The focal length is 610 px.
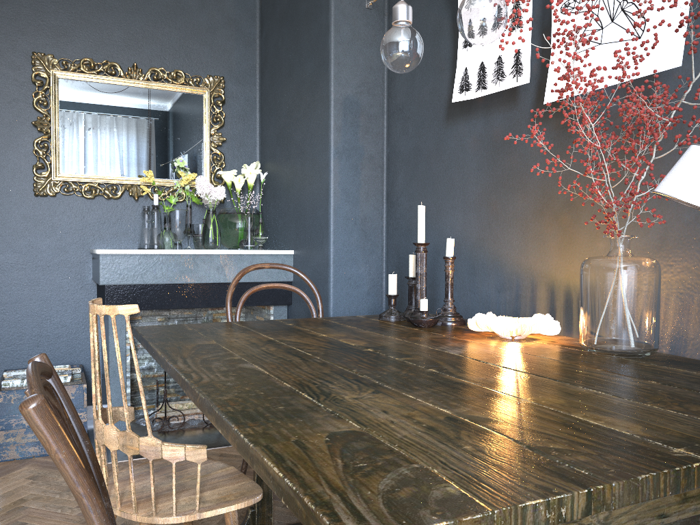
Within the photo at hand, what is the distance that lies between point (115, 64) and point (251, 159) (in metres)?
0.93

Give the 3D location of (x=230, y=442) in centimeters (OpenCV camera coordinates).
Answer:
(-17, 24, 87)

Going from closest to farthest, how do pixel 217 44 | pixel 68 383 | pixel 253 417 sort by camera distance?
pixel 253 417
pixel 68 383
pixel 217 44

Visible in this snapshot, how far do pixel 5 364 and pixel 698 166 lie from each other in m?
3.40

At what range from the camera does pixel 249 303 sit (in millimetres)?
3240

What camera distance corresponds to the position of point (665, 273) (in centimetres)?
163

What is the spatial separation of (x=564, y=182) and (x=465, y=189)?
0.52 m

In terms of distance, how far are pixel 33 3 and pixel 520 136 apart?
9.00 feet

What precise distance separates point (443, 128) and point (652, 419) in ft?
6.03

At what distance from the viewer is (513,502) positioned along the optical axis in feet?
1.97

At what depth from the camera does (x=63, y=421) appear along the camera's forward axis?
0.92 meters

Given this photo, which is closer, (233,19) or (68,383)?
(68,383)

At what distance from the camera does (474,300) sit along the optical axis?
2374 mm

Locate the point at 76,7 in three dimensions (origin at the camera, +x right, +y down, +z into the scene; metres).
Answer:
(-1.51, -1.46, 3.36)

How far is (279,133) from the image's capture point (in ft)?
11.5

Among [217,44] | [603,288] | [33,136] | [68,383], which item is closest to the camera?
[603,288]

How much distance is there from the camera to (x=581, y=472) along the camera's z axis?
69 centimetres

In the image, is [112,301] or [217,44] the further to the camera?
[217,44]

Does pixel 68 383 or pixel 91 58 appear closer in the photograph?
pixel 68 383

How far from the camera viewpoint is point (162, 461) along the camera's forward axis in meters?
1.71

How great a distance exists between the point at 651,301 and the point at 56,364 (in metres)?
3.09

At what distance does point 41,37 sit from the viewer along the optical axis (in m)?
3.28

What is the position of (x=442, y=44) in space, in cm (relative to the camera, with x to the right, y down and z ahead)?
(39, -95, 255)
